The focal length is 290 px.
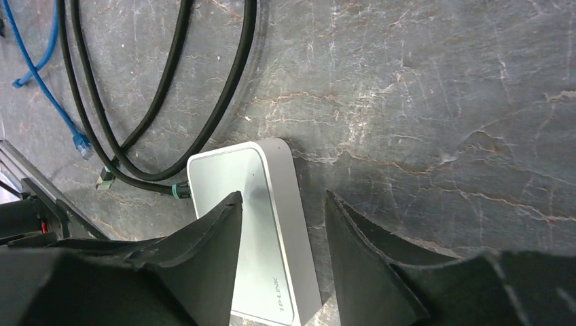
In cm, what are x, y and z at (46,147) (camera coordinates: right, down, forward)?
(-36.4, -2.6, 44.1)

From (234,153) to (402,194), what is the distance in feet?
0.278

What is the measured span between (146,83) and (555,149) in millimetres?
260

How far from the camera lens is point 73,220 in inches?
16.32

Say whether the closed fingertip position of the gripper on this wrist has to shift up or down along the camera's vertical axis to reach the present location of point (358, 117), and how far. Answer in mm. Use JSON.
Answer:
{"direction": "up", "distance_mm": 39}

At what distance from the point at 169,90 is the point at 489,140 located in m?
0.207

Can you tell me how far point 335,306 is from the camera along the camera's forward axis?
0.163 m

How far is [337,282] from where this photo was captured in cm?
11.0

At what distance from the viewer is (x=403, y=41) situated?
121 millimetres

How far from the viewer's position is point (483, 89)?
107 mm

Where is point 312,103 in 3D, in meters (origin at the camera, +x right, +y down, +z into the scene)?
(0.013, -0.031, 0.151)

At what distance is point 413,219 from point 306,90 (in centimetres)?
8.0

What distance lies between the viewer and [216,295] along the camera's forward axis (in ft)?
0.291

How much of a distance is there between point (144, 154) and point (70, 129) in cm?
15.8

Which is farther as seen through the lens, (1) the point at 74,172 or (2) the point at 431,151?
(1) the point at 74,172

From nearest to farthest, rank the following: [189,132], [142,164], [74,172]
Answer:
[189,132] → [142,164] → [74,172]

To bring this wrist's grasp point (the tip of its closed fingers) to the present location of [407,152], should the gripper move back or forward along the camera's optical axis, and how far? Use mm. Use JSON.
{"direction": "back", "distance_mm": 23}

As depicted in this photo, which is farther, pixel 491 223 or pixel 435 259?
pixel 491 223

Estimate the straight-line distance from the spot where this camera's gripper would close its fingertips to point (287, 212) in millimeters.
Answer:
8

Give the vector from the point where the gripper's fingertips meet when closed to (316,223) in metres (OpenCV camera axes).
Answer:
(0.017, 0.016, 0.012)

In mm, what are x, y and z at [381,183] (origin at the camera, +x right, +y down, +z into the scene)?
(44, 9, 136)

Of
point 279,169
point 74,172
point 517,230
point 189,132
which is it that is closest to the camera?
point 517,230

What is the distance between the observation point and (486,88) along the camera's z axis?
106mm

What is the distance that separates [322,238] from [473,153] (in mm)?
84

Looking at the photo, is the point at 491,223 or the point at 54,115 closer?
the point at 491,223

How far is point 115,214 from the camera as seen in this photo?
32.4 cm

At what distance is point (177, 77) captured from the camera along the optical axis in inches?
8.49
